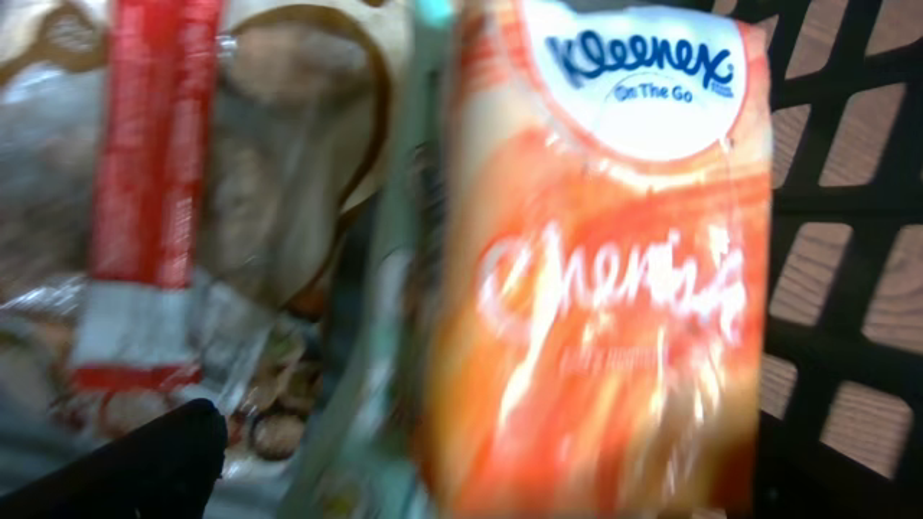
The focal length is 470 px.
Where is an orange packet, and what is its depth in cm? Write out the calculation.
Position in the image: (592, 405)
Opposite edges: (444, 254), (767, 273)
Size in the image = sqrt((767 - 444)^2 + (273 - 254)^2) = 324 px
Physical size ≈ 4.8 cm
Depth = focal length * physical size / size in the image = 470 * 4.8 / 324 = 7.0 cm
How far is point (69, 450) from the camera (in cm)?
17.2
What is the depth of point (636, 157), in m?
0.065
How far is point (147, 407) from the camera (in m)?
0.152
